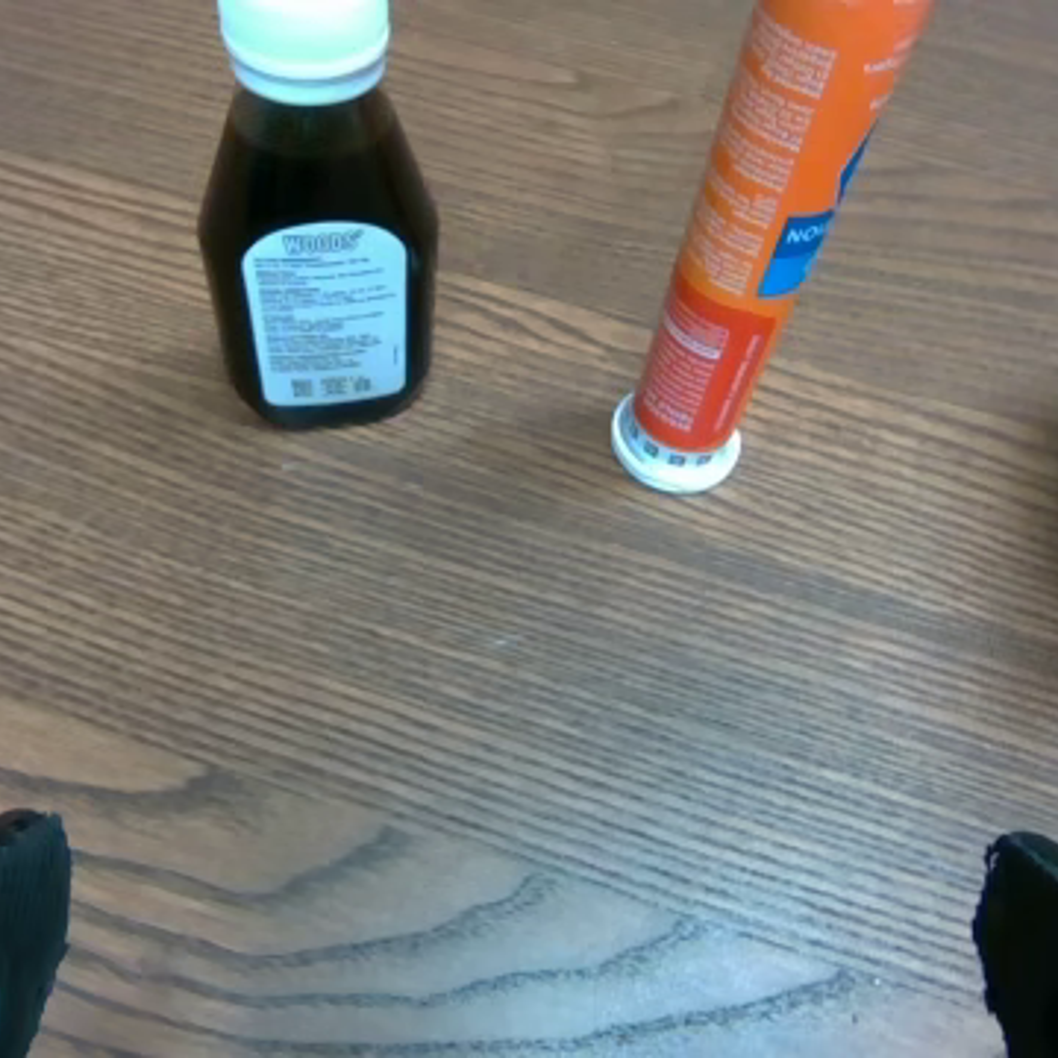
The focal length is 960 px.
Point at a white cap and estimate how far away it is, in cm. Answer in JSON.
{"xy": [304, 45], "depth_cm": 16.7}
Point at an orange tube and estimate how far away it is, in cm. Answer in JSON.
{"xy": [827, 45], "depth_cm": 15.2}
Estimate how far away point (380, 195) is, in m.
0.194
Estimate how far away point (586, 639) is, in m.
0.222
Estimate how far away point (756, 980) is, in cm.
18.4
